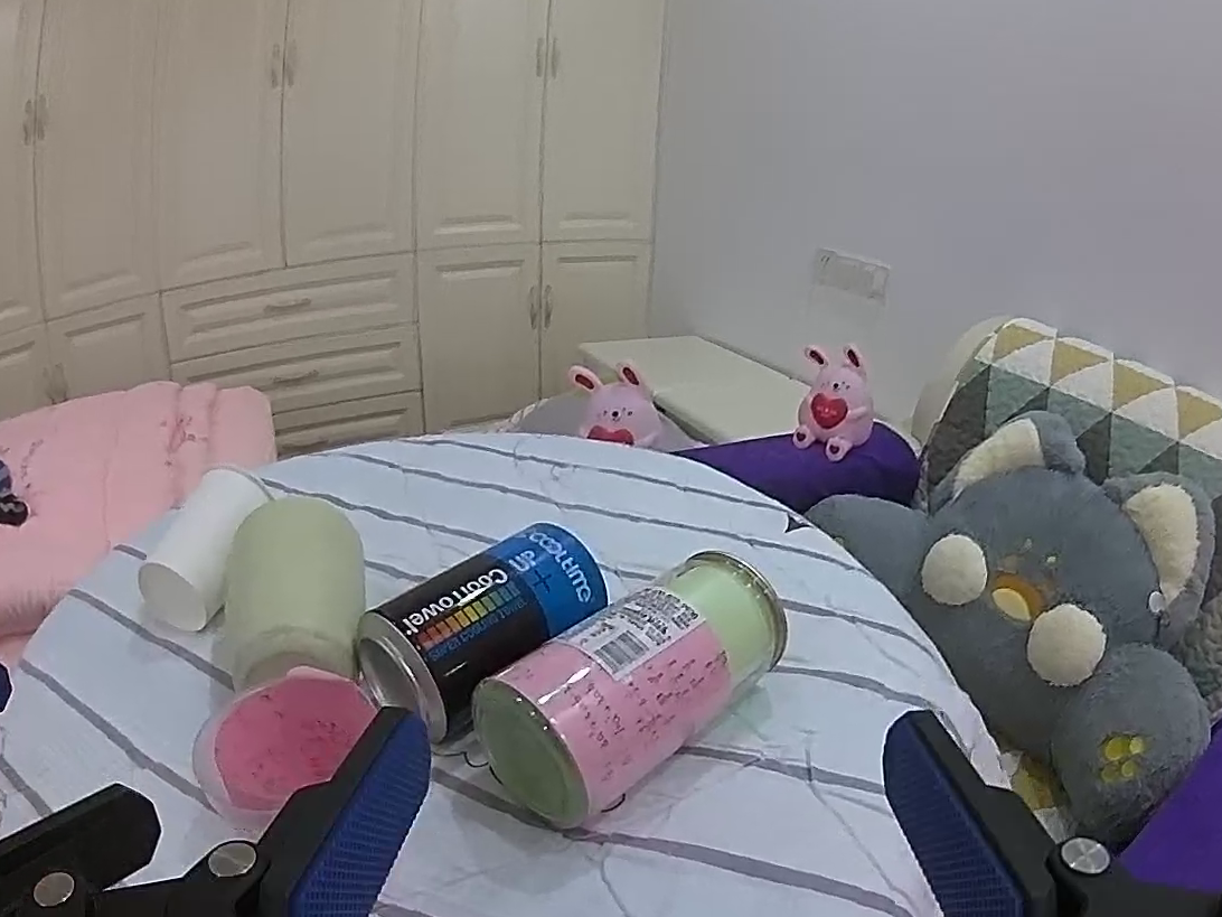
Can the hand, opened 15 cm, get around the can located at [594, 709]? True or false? True.
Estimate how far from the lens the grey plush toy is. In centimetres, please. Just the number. 70.5
